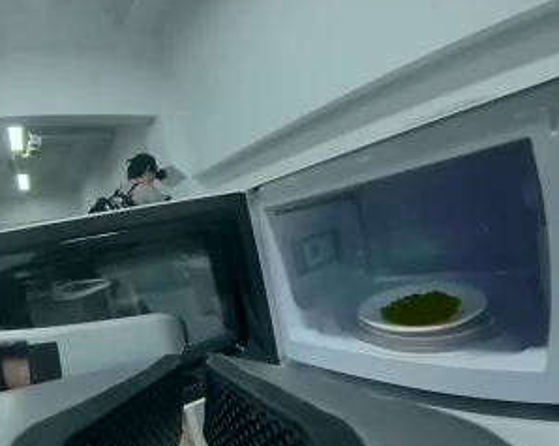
| open door (x, y) | <100, 274> |
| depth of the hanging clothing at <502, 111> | no hanging clothing visible |
| range pixel <2, 139> to pixel <299, 62> | 379 cm |
| depth reading for pixel <276, 250> | 37 cm |
